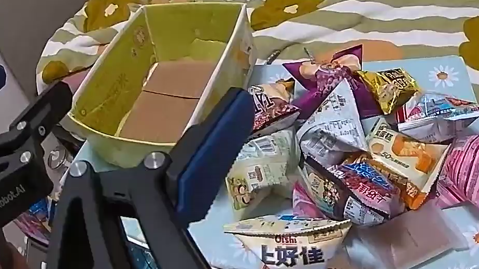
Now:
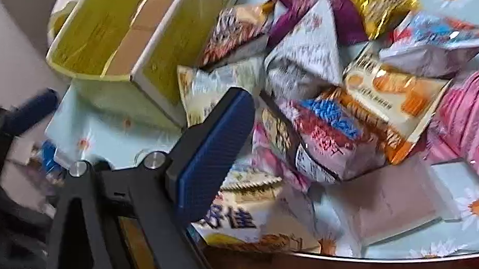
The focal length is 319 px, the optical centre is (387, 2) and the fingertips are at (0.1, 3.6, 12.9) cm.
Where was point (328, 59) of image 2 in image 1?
[356, 131]
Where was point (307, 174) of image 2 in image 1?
[354, 219]
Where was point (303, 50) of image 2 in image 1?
[334, 124]
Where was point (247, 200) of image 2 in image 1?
[319, 240]
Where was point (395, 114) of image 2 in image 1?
[412, 172]
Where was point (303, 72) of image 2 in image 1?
[333, 142]
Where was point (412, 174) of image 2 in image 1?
[427, 217]
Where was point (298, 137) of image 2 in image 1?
[348, 191]
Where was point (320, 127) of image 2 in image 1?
[363, 183]
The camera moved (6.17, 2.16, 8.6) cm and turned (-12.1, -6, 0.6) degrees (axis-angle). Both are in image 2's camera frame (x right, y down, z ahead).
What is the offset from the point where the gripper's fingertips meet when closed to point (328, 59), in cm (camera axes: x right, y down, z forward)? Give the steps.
Same point in image 1: (356, 131)
Lens distortion: small
Without the rotation = (356, 131) rotated by (12.1, 6, -0.6) degrees = (391, 57)
Parallax in x = 391 - 328 = 63 px
Pixels from centre = 391 - 387 = 4 px
Depth = (focal length × move right - pixels from centre × move ahead) / parallax = (319 × 6.17 - 4 × 8.6) / 63 = (1968.23 - 34.4) / 63 = 1933.83 / 63 = 30.7 cm
Right of the camera ≈ -5.8 cm
Down from the camera ≈ 5.7 cm
Offset = (right, down, depth) - fingertips = (-5.8, 5.7, 30.7) - (0.1, 3.6, 12.9) = (-5.9, 2.1, 17.8) cm
Between the fingers? no
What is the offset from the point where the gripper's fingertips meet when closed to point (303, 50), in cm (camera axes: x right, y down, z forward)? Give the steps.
Same point in image 1: (334, 124)
Lens distortion: small
Without the rotation = (334, 124) rotated by (12.1, 6, -0.6) degrees = (371, 51)
Parallax in x = 371 - 303 = 68 px
Pixels from centre = 371 - 387 = -16 px
Depth = (focal length × move right - pixels from centre × move ahead) / parallax = (319 × 6.17 - (-16) × 8.6) / 68 = (1968.23 - (-137.6)) / 68 = 2105.83 / 68 = 31.0 cm
Right of the camera ≈ -8.4 cm
Down from the camera ≈ 4.8 cm
Offset = (right, down, depth) - fingertips = (-8.4, 4.8, 31.0) - (0.1, 3.6, 12.9) = (-8.5, 1.2, 18.1) cm
Between the fingers? no
